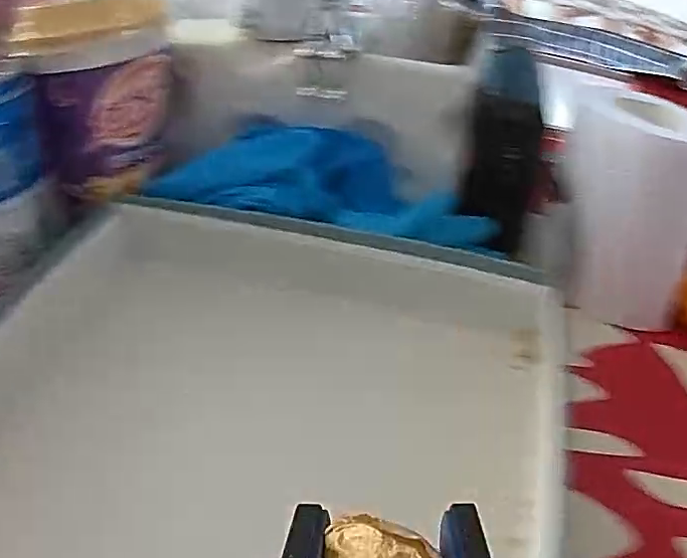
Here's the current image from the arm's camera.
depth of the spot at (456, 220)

It's roughly 28.6 centimeters from the lens.

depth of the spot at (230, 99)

It's roughly 29.6 centimeters from the lens.

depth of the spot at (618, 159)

It's roughly 24.1 centimeters from the lens.

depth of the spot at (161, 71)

It's roughly 26.7 centimeters from the lens.

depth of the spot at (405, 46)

It's roughly 27.6 centimeters from the lens.

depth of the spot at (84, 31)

It's roughly 22.9 centimeters from the lens.

